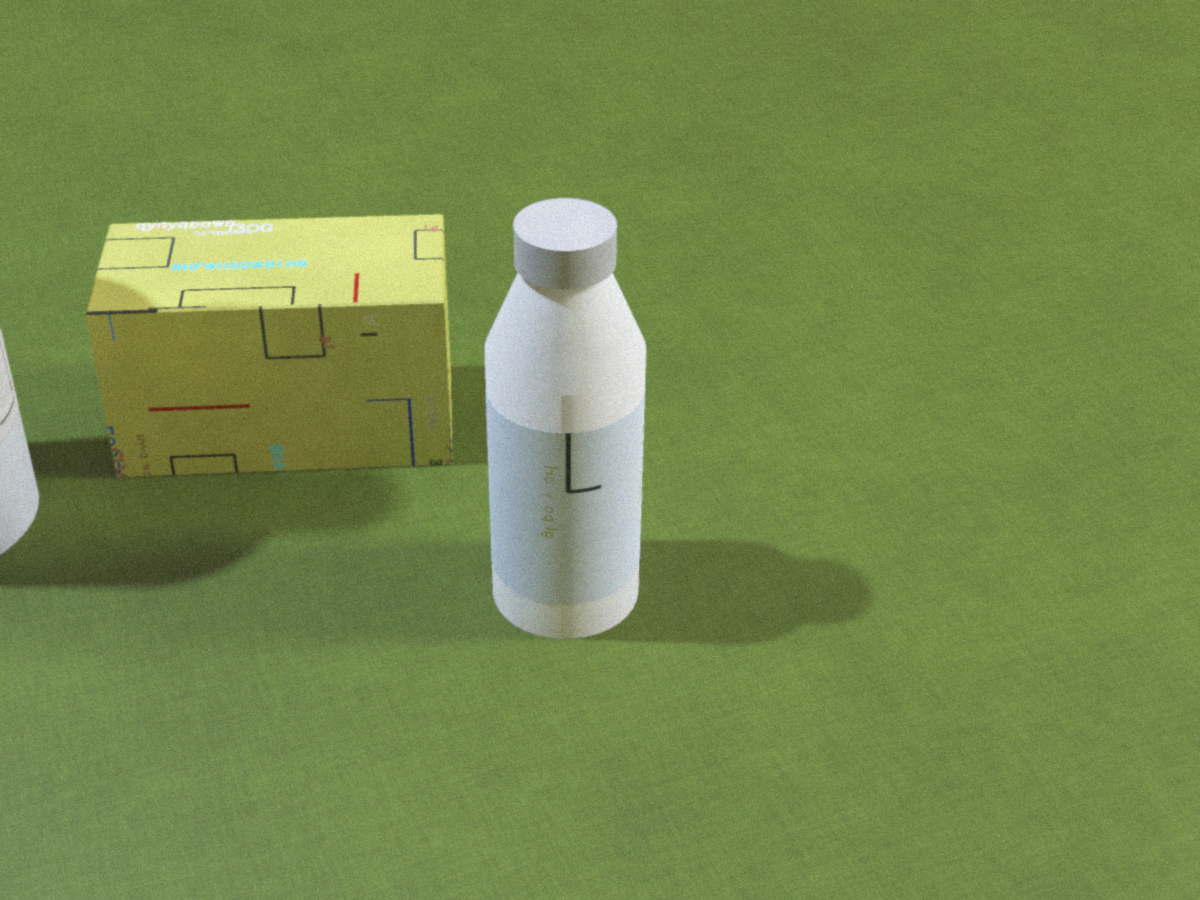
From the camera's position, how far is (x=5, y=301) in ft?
2.432

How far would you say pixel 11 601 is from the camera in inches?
23.45

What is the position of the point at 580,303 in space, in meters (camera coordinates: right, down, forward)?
(-0.006, -0.043, 0.518)

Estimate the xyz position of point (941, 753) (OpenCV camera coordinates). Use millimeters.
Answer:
(105, 93, 546)

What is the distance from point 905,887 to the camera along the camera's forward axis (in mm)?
505

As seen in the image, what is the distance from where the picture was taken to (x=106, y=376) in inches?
24.45

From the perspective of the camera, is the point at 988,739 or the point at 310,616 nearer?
the point at 988,739

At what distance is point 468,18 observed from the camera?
970mm

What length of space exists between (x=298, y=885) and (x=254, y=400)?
19.4 centimetres

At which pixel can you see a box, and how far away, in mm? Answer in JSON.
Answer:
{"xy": [273, 345], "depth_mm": 619}

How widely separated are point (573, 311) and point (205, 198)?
13.69 inches

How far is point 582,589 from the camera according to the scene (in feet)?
1.877

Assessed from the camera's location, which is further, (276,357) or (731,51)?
(731,51)

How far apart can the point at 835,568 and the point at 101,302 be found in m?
0.268

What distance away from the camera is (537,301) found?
0.519m

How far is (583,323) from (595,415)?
0.029 m

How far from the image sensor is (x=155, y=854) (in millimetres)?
512

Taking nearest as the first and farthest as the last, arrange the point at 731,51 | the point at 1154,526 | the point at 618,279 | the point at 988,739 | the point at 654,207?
the point at 988,739
the point at 1154,526
the point at 618,279
the point at 654,207
the point at 731,51
